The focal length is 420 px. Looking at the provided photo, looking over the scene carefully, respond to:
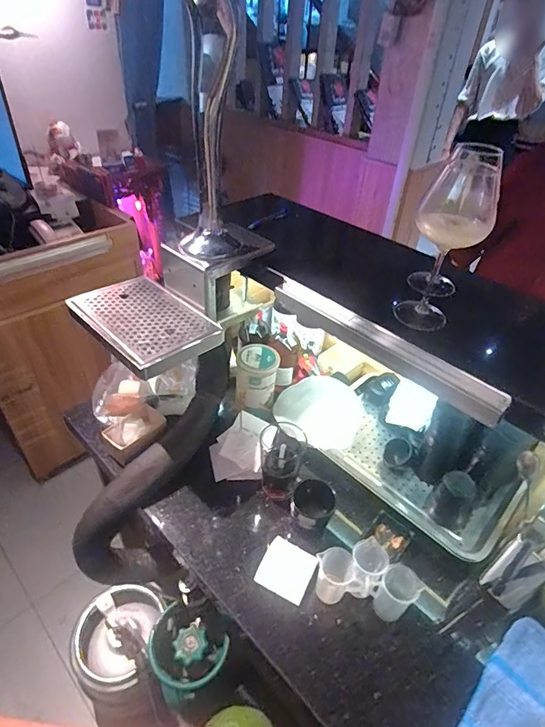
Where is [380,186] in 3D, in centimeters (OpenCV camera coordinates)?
(60.5, -99.0, 233.0)

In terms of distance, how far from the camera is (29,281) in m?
1.295

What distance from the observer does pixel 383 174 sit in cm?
226.6

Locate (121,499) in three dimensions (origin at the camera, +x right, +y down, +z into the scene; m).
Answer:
(-0.268, 0.241, 0.740)

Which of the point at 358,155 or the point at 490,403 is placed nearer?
the point at 490,403

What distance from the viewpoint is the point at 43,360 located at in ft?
4.674

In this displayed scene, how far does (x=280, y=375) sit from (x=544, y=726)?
2.229ft

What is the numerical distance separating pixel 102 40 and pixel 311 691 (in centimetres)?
243.4

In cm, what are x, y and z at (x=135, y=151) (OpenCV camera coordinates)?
(-65.0, -100.8, 198.2)

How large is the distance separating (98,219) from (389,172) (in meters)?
1.510

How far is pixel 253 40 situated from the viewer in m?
2.350

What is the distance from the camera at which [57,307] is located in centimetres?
137.1

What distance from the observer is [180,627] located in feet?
2.443

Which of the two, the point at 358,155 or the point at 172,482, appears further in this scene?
the point at 358,155

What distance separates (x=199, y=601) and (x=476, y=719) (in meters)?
0.468

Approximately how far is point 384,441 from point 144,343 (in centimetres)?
52.2

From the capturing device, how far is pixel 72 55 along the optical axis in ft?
6.255

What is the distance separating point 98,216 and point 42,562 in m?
1.284

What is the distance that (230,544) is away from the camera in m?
0.700

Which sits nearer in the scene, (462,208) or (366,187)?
(462,208)

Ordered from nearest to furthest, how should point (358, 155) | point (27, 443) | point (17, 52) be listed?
point (27, 443), point (17, 52), point (358, 155)

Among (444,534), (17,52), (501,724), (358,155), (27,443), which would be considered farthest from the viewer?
(358,155)

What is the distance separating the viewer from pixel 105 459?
0.847 m
